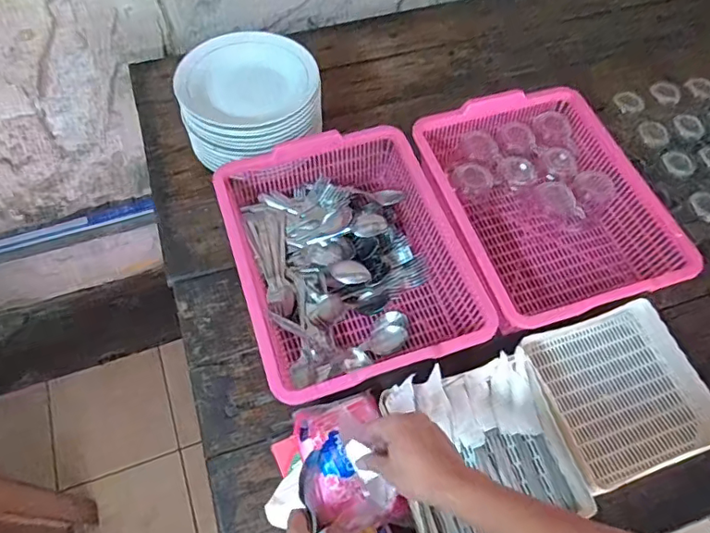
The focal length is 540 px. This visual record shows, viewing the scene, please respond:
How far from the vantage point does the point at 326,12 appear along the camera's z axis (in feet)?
3.855

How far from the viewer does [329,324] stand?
78.9 cm

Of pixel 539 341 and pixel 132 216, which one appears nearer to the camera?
pixel 539 341

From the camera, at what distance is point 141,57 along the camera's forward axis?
1131mm

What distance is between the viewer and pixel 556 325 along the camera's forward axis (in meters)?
0.723

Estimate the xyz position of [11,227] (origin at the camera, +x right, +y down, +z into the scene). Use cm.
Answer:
(-90.5, -10.4, 141.2)

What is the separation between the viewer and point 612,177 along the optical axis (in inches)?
33.85

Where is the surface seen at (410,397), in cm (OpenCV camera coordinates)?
(7.3, 17.0, 70.3)

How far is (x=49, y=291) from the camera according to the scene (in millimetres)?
1559

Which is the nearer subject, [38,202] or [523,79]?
[523,79]

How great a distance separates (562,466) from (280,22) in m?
1.014

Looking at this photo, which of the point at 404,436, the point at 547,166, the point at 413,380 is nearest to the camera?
the point at 404,436

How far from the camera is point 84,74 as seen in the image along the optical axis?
3.692 ft

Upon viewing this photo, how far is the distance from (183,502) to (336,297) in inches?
32.16

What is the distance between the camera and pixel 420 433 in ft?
1.872

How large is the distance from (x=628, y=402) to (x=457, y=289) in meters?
0.289

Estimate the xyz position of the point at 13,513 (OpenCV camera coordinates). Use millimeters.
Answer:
(-597, 430, 943)

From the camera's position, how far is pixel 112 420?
1.418 m

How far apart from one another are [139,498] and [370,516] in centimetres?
90.4

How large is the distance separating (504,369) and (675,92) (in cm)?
59.2

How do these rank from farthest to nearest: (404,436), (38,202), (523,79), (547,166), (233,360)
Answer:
(38,202) → (523,79) → (547,166) → (233,360) → (404,436)

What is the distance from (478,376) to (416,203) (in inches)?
11.02

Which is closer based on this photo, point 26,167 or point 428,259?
point 428,259
